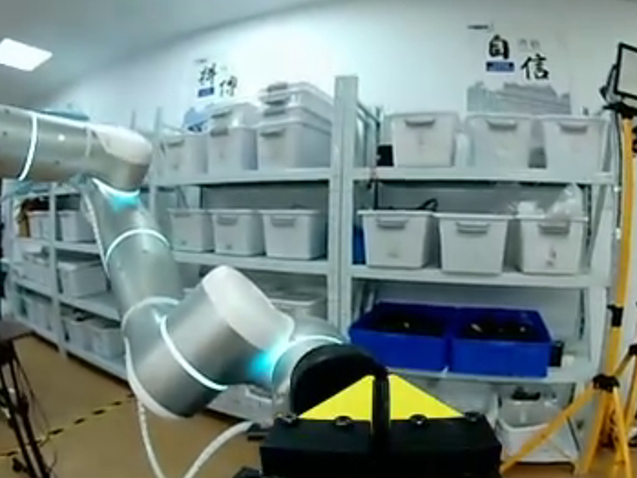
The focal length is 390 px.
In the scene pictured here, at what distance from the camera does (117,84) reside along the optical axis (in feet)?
10.080

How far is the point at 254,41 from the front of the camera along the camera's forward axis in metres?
2.452

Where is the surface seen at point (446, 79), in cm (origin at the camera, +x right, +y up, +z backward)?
(69.3, 90.8, -195.3)

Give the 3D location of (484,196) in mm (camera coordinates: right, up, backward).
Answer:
(822, 218, -1787)

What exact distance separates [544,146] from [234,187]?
5.935 feet

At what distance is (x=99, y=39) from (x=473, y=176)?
3190 millimetres

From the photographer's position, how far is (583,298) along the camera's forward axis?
161.1 cm

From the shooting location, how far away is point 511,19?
1781 millimetres

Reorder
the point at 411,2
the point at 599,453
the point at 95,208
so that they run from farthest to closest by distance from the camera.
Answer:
1. the point at 411,2
2. the point at 599,453
3. the point at 95,208

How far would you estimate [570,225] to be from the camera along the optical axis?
122.0cm

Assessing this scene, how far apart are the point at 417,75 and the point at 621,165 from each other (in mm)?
1270

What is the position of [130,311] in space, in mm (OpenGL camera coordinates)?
(-222, -81, -406)

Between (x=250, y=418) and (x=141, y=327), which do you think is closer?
(x=141, y=327)

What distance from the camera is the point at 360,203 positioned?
178.8 centimetres

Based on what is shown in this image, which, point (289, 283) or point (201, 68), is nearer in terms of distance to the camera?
point (289, 283)

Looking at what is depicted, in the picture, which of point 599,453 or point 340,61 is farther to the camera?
point 340,61

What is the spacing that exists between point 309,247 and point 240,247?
391 mm

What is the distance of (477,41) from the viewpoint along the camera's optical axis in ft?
6.140

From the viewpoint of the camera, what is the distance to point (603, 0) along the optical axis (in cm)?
153.0

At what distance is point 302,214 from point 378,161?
1.463ft

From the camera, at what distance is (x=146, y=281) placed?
43.5 centimetres

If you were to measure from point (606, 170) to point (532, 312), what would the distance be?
0.851 meters

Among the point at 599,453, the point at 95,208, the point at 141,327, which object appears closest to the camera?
the point at 141,327
